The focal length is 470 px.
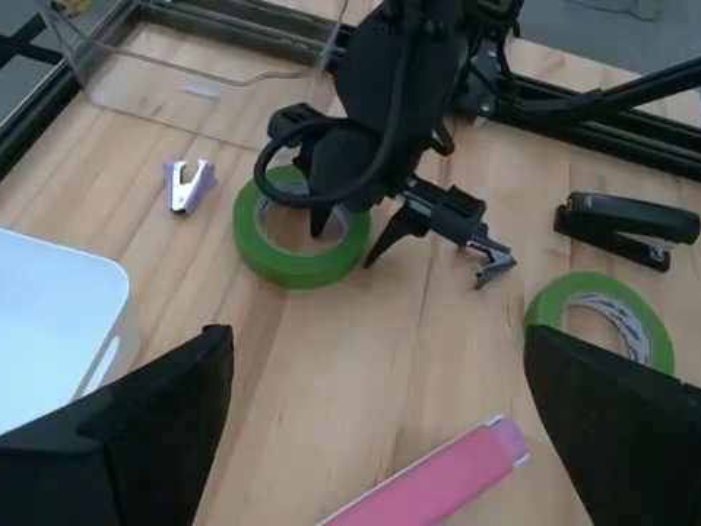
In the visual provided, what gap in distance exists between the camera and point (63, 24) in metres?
0.42

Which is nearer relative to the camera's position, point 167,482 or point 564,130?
point 167,482

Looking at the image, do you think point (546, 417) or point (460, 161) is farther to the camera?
point (460, 161)

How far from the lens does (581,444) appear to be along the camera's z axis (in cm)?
8.6

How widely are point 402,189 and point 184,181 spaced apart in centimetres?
21.7

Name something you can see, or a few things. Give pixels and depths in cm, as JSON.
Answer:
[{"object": "small silver staple remover", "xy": [189, 189], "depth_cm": 42.2}]

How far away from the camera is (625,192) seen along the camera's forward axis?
535mm

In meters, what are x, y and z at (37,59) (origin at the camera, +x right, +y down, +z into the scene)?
(-1.129, -0.734, 1.668)

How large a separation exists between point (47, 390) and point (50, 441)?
1.078ft

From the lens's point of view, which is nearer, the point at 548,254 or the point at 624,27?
the point at 548,254

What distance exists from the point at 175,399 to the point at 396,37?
0.832 ft

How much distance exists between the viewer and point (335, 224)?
1.455 feet

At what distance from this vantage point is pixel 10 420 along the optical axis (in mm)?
312

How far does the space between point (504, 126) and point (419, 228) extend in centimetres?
27.3

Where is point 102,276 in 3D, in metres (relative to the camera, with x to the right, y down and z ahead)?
(-0.165, 0.009, 0.309)

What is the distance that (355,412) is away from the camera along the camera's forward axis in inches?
14.06

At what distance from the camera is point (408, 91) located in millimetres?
282

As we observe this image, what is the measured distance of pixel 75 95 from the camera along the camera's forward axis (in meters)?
0.47
